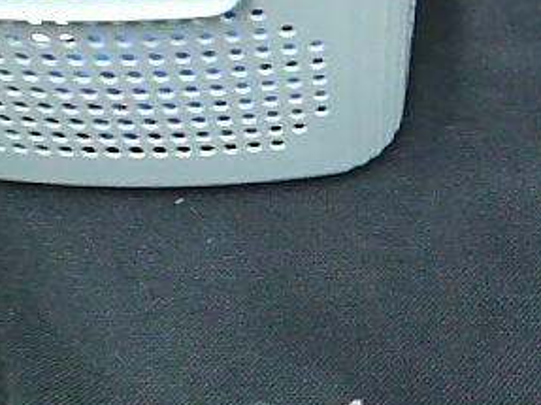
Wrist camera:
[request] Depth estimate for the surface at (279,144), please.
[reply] Maybe 40.1 cm.
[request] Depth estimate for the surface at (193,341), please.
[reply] Maybe 39.1 cm.
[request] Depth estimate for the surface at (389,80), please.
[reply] Maybe 39.0 cm.
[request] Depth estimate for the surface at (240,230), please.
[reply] Maybe 41.8 cm.
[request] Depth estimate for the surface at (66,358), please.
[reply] Maybe 39.2 cm.
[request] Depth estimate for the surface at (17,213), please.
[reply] Maybe 43.5 cm.
